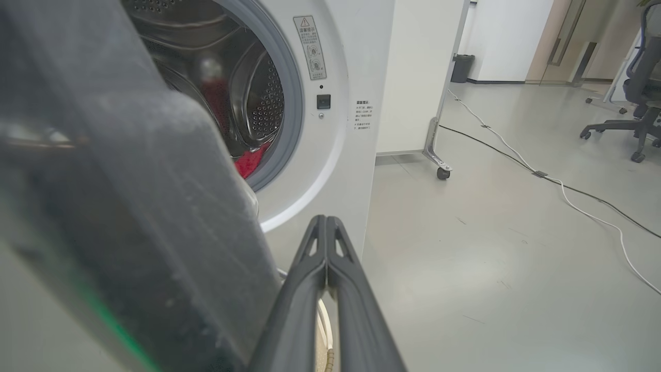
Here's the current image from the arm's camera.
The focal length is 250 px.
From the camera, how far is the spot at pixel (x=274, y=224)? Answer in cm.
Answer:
46.8
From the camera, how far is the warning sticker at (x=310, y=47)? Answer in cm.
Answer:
33.5
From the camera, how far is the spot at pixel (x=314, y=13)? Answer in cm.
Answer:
31.1
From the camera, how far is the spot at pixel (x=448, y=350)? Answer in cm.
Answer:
53.7
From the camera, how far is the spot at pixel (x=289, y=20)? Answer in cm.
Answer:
31.1
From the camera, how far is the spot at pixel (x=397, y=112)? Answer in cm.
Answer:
107.4
